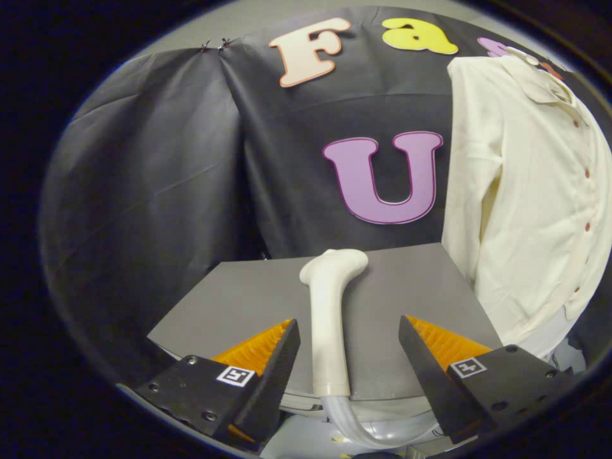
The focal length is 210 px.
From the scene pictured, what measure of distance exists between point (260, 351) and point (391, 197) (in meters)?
0.55

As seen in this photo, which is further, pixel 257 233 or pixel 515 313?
pixel 257 233

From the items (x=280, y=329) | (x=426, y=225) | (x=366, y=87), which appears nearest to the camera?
(x=280, y=329)

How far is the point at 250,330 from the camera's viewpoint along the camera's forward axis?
0.24m

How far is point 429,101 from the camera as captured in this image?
37.7 centimetres

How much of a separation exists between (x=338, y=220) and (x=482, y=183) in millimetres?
451

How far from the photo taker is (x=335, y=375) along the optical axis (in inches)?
5.00

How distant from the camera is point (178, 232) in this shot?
481mm

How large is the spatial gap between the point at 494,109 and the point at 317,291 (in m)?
0.33

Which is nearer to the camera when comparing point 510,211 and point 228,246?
point 510,211

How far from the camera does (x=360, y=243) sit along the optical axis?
0.63 meters

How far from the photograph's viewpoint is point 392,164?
50.0cm

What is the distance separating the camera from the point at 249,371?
69 mm

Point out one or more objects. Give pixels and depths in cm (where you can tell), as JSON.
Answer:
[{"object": "grey table", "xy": [223, 306], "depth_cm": 30.4}, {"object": "cream shirt", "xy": [529, 204]}, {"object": "garment steamer", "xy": [328, 319]}]

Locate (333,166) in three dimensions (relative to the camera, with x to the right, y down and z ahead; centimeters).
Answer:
(7.0, -19.7, 54.4)

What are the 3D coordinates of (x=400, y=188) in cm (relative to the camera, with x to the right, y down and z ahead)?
(25.6, -13.4, 52.3)

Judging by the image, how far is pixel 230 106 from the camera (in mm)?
467

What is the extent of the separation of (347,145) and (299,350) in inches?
20.70
